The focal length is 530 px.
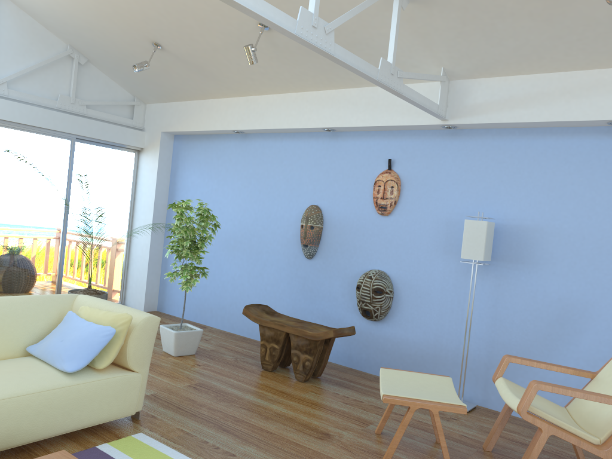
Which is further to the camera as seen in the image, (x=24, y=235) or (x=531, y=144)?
(x=24, y=235)

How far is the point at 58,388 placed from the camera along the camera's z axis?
108 inches

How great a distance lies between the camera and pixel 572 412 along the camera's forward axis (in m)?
3.16

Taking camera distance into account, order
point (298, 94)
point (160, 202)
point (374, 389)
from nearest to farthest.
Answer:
1. point (374, 389)
2. point (298, 94)
3. point (160, 202)

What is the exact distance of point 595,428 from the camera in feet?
9.44

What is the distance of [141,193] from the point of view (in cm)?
658

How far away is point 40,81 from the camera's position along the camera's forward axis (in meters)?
5.61

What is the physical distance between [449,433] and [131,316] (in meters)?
2.21

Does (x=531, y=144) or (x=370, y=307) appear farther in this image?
(x=370, y=307)

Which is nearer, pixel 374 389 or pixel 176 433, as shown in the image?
pixel 176 433

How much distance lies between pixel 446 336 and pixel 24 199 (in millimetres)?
4453

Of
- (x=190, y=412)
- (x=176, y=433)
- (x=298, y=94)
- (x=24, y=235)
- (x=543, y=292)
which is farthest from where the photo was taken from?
(x=24, y=235)

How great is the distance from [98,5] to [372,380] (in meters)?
4.19

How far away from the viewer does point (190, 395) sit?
374 centimetres

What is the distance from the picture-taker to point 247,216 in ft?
18.9

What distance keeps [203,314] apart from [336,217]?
6.90 feet

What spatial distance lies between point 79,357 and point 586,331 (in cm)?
335

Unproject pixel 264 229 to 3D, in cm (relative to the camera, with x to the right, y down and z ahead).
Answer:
(-44, 0, 562)

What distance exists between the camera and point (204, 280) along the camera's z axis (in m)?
6.13

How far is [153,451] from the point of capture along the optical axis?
9.22 feet

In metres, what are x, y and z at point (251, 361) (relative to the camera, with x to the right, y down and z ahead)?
(-0.49, 1.19, 4.77)

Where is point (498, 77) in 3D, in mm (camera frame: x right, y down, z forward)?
(1463, -1155, 4023)

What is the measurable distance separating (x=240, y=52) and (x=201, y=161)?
68.6 inches
